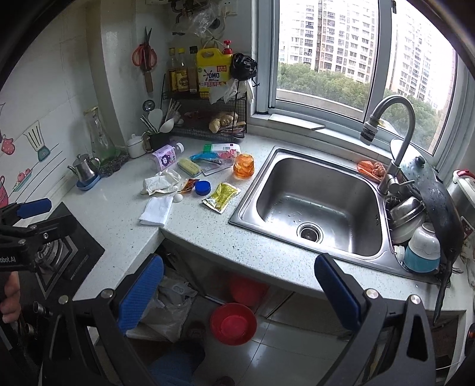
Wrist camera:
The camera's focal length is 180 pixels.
gripper aperture needed for the yellow sachet near (221, 197)? Use cm. Answer: 5.1 cm
What's the distance to the red sachet near (189, 186) from the camera position? Use cm. Answer: 49.5 cm
I'd like to know which is nearer the camera: the red bowl or the folded white cloth. Answer: the folded white cloth
How far is the eggshell near (178, 197) located from the red sachet near (189, 186)? Use cm. Answer: 4.9 cm
Who's closer to the camera, the yellow sachet near (221, 197) or the steel sink? Answer: the yellow sachet
Let me know the depth of the eggshell. Use cm. Answer: 46.8 cm
